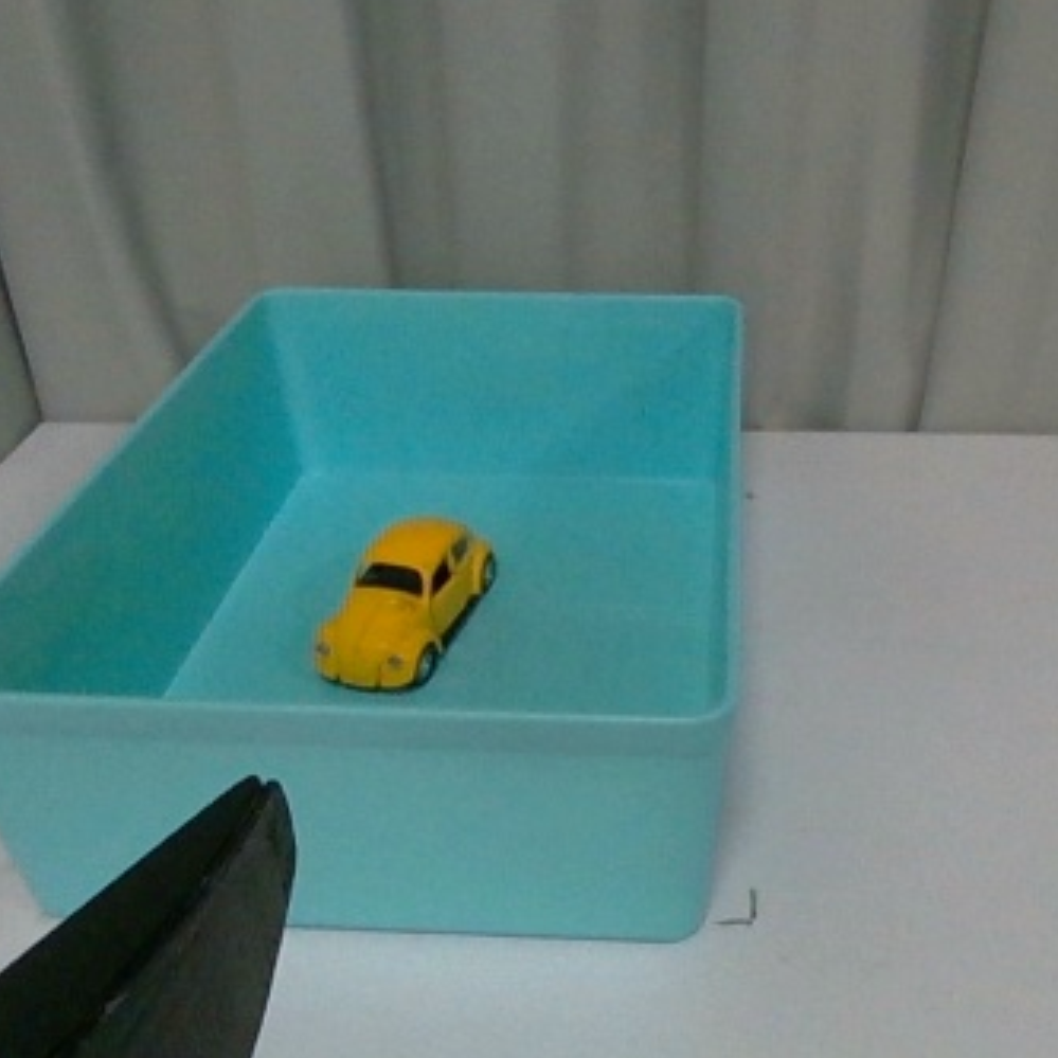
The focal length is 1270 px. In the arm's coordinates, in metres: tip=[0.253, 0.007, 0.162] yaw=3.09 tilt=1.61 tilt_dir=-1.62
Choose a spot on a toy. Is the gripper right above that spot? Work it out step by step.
Toy: pixel (408, 608)
Spot straight below the gripper: below the picture
Gap right in the picture ≈ -0.109 m
Gap up in the picture ≈ 0.349 m
Picture right, in the arm's axes = (cos(yaw), sin(yaw)) = (cos(3.09), sin(3.09)) = (-0.999, 0.052)
Picture up, in the arm's axes = (-sin(yaw), cos(yaw)) = (-0.052, -0.999)
Move = gap right × picture right + gap up × picture up = -0.109 × (-0.999, 0.052) + 0.349 × (-0.052, -0.999) = (0.091, -0.354) m
Target = tip + move = (0.253, 0.007) + (0.091, -0.354) = (0.344, -0.347) m
Distance to move = √(0.091² + (-0.354)²) = 0.366 m
Lined up (within 0.02 m)? 0.366 ≥ 0.02, so no
